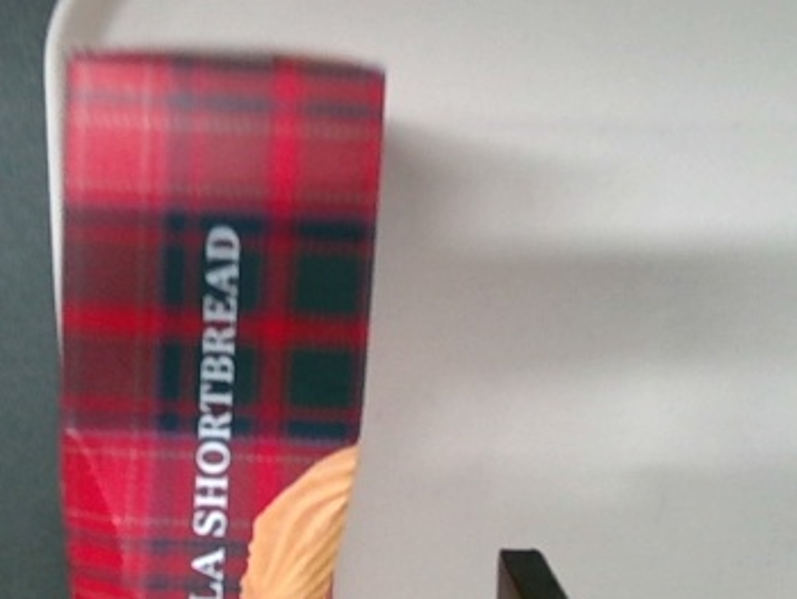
### How much more forward travel do the fingers need to be level with the tray at pixel x=702, y=290?
(A) 68 millimeters (B) 120 millimeters
A

### Please report the distance between the fingertips and the box at pixel x=215, y=399.
(A) 45 millimeters (B) 82 millimeters
A

### How should I move — left/right, up/down — so the gripper aims at the tray at pixel x=702, y=290?
(A) 115 millimeters left, 38 millimeters up (B) 115 millimeters left, 38 millimeters down (C) 115 millimeters right, 38 millimeters up (D) 115 millimeters right, 38 millimeters down
C

